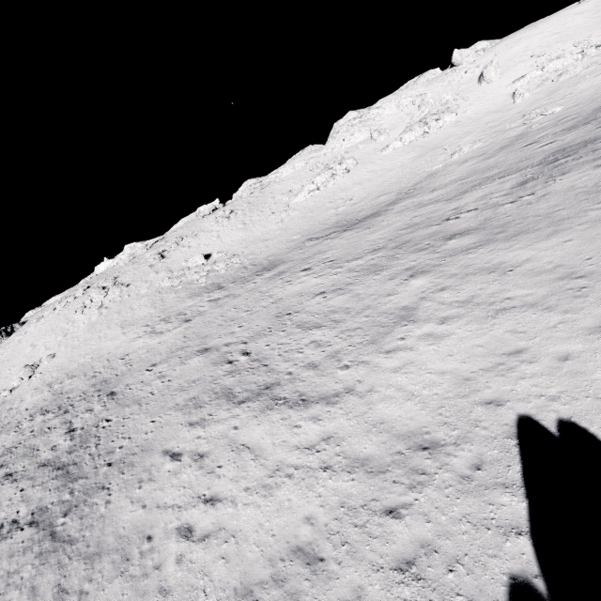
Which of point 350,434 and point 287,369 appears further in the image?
point 287,369

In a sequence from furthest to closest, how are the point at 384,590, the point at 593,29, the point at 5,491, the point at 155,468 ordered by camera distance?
the point at 593,29, the point at 5,491, the point at 155,468, the point at 384,590

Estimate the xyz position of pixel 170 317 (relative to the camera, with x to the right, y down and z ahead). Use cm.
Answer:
(-1288, 172, 2977)

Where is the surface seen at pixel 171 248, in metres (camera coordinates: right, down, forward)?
(-20.14, -8.13, 46.88)

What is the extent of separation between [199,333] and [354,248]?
13.6 metres

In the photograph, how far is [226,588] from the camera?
7.51 meters

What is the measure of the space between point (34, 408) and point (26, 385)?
27.0ft

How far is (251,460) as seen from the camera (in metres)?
10.6

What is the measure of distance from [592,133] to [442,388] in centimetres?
2473

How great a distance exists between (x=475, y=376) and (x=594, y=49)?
176 ft

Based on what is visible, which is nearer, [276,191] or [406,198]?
[406,198]

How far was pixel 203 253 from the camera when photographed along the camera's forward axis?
42.4 m

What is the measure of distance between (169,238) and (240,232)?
572 inches

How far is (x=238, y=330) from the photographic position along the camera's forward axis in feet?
65.6

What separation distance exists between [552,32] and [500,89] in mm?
14585

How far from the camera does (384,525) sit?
23.8 feet

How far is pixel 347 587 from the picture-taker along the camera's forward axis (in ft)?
21.4

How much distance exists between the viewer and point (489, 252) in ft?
47.9

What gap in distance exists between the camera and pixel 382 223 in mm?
26672

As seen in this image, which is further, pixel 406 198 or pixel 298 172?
pixel 298 172

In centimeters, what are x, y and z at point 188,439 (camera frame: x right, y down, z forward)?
(-478, 590, 1280)

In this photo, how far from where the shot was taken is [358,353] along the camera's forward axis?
1303cm

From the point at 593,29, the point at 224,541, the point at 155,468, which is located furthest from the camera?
the point at 593,29
